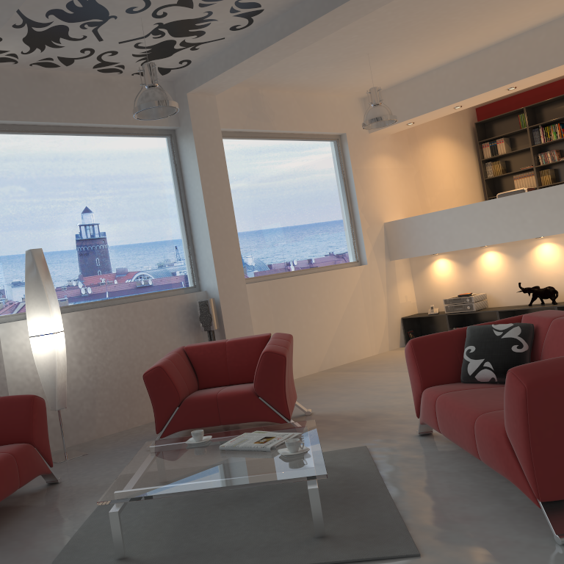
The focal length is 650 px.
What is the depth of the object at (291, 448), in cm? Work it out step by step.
Edges: (278, 453), (309, 447)
Actual size ~ 16.5 cm
Apparent size = sqrt((309 - 278)**2 + (453 - 447)**2) = 32 px
Depth = focal length * actual size / apparent size = 650 * 16.5 / 32 = 335.2 cm
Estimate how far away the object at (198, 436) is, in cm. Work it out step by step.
Edges: (185, 441), (212, 437)
Actual size ~ 16.6 cm
Apparent size = sqrt((212 - 185)**2 + (441 - 437)**2) = 27 px
Depth = focal length * actual size / apparent size = 650 * 16.6 / 27 = 399.6 cm
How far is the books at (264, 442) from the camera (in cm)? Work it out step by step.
Edges: (219, 448), (299, 434)
Actual size ~ 46.2 cm
Apparent size = sqrt((299 - 219)**2 + (448 - 434)**2) = 81 px
Depth = focal length * actual size / apparent size = 650 * 46.2 / 81 = 370.7 cm
